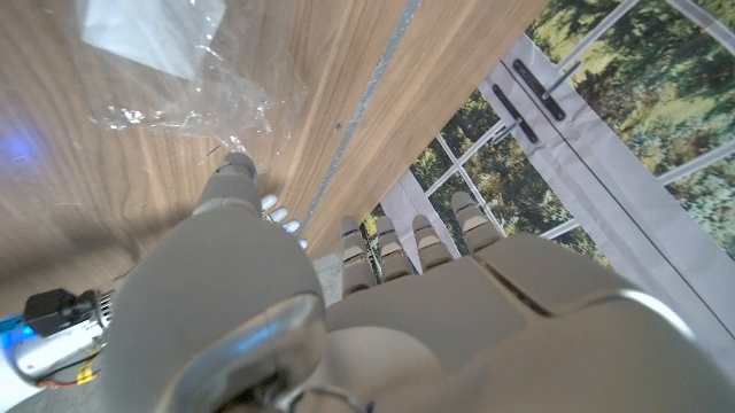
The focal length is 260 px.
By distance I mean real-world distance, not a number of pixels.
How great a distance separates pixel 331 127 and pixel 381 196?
0.375m

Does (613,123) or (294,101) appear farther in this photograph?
(613,123)

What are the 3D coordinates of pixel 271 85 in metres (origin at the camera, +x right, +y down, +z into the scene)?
(-0.095, -0.123, 0.270)

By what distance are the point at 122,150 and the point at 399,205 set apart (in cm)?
57.8

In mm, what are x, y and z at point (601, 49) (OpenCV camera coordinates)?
(332, -207, 355)

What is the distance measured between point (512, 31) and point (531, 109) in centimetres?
11.6

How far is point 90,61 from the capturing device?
18.3cm

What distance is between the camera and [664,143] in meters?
0.326

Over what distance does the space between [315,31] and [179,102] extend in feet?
0.463

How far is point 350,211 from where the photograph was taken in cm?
71.1

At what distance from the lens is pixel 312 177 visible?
1.522 feet

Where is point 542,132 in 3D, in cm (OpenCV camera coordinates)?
(29.8, -12.1, 42.1)

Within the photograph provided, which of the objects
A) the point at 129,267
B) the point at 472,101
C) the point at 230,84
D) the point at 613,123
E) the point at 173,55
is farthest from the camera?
the point at 472,101

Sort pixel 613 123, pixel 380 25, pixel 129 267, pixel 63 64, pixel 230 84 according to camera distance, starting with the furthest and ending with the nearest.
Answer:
pixel 129 267
pixel 613 123
pixel 380 25
pixel 230 84
pixel 63 64

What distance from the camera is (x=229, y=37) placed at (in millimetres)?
213

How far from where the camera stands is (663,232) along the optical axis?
34.0cm

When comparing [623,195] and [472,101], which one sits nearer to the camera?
[623,195]

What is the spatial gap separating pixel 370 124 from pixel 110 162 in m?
0.321

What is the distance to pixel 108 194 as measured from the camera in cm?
27.9

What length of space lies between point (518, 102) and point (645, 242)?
0.858 ft

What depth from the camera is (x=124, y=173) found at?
26.9 centimetres

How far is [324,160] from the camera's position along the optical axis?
0.435 metres
